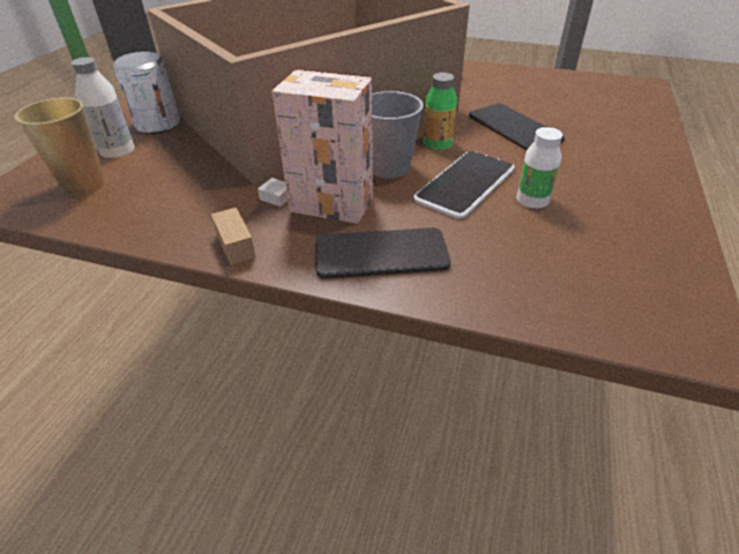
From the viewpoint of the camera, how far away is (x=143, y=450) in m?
1.210

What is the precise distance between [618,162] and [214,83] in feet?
1.941

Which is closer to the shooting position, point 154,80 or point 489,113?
point 154,80

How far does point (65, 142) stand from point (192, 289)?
1030 millimetres

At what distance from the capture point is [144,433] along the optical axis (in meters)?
1.245

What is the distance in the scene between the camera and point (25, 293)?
162.4 cm

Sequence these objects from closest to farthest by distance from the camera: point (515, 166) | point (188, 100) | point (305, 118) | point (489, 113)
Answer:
1. point (305, 118)
2. point (515, 166)
3. point (188, 100)
4. point (489, 113)

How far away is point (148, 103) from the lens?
0.796m

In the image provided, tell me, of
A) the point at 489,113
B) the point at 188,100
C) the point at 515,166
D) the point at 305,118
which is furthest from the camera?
the point at 489,113

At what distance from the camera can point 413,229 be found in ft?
2.021

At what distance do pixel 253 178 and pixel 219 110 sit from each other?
4.13 inches

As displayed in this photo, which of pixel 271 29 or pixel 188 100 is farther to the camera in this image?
pixel 271 29

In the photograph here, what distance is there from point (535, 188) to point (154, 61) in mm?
604

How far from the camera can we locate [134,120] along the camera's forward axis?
823 millimetres

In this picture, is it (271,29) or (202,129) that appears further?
(271,29)

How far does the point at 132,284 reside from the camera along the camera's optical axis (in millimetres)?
1650

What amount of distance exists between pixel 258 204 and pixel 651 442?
1107mm

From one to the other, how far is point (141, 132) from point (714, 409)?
1454 millimetres

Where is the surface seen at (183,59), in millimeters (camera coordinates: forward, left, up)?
(737, 275, 321)

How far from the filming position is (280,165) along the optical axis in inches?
28.28

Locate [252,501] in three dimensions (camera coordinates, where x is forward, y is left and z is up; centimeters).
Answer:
(111.6, 26.2, -50.2)

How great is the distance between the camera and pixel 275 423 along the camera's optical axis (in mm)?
1261

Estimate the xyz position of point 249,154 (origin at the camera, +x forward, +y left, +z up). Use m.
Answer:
(0.679, 0.162, 0.167)
